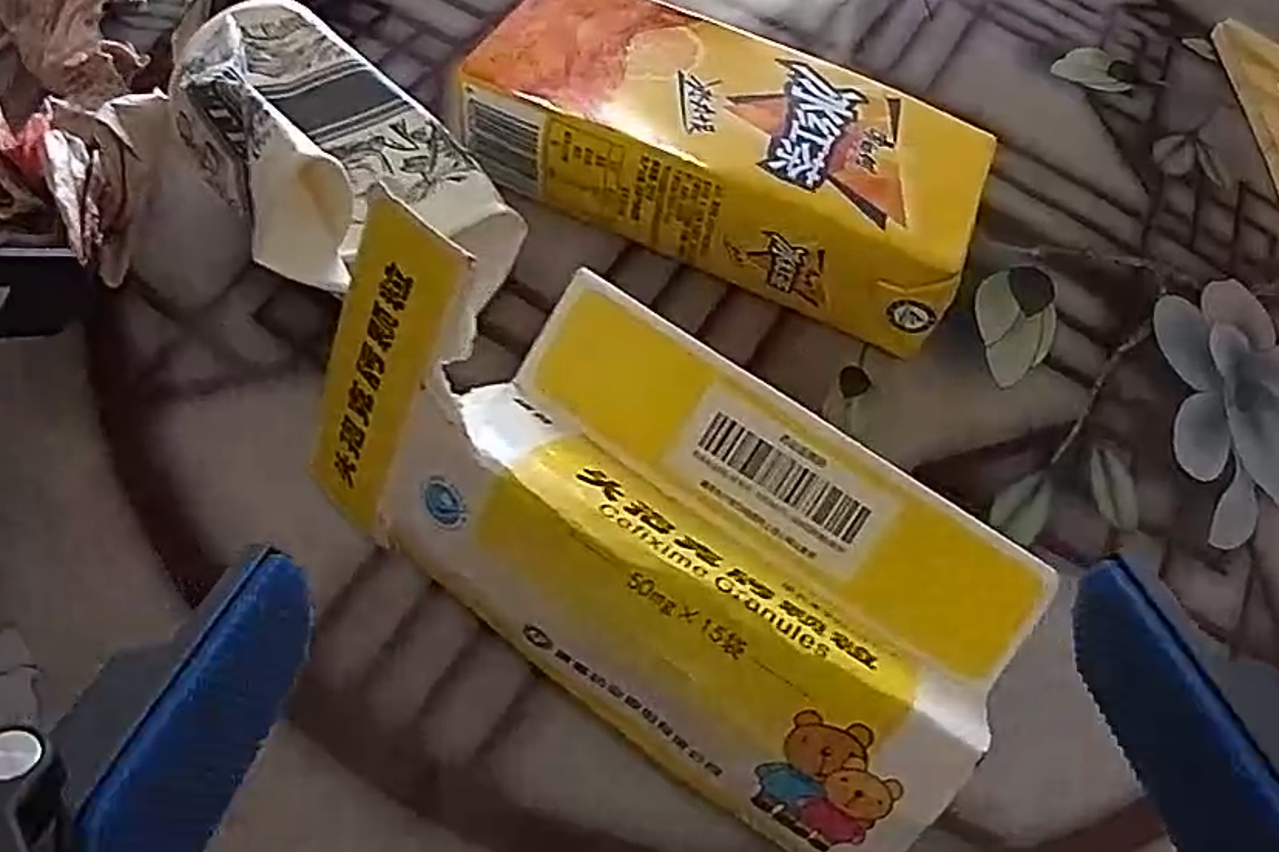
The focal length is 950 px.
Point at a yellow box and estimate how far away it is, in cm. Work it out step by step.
Pixel: (829, 193)
Edge pixels: (477, 46), (966, 252)
Apparent size = √((966 - 477)² + (252 - 46)²) = 531 px
Physical size ≈ 13.1 cm
Distance from the camera = focal length × physical size / apparent size = 950 × 13.1 / 531 = 23.4 cm
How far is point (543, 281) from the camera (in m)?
0.24
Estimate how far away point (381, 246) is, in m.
0.17
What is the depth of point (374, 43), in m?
0.28
